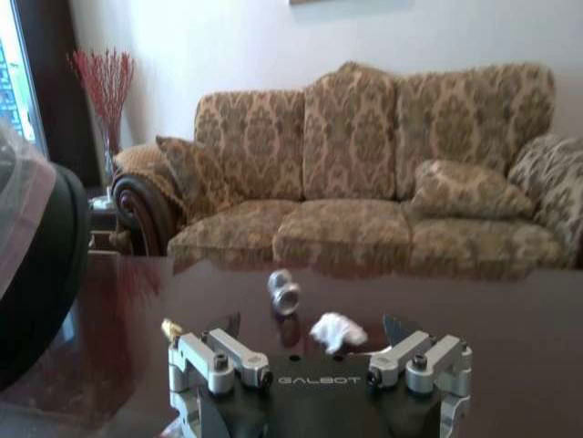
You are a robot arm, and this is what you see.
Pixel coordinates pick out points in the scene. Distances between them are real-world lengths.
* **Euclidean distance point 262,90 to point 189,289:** 1.43 m.
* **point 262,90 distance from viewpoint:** 1.96 m.
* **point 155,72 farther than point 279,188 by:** 0.47 m.
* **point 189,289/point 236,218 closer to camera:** Point 189,289.
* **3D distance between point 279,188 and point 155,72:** 1.32 m.
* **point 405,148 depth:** 1.66 m.
